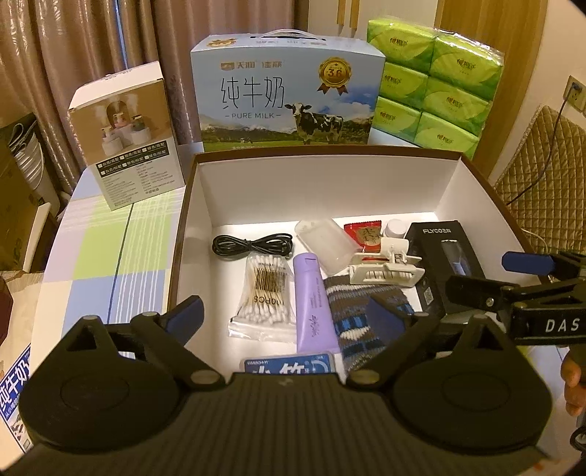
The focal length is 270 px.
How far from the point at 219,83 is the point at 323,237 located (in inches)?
10.13

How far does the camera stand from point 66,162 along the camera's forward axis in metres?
1.013

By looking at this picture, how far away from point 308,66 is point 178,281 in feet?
1.036

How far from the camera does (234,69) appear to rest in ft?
1.050

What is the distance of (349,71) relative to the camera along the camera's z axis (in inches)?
12.86

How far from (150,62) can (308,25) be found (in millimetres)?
701

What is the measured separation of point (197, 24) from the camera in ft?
2.784

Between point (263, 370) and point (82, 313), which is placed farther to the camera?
point (82, 313)

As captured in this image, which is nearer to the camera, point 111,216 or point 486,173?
point 111,216

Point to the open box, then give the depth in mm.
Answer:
(473, 183), 290 mm

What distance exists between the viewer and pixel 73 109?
0.233m

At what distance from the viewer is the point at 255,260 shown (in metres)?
0.295

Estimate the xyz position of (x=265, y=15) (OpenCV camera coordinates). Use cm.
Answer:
(-9.5, -96.5, 92.4)

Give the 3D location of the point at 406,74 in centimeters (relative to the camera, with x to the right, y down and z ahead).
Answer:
(22.8, -30.3, 42.0)

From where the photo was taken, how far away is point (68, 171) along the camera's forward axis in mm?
1061

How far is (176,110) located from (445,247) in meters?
1.293

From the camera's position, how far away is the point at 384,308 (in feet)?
0.387

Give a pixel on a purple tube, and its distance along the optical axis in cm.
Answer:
[315,304], 26.9 cm

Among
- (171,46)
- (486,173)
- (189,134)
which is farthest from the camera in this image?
(189,134)
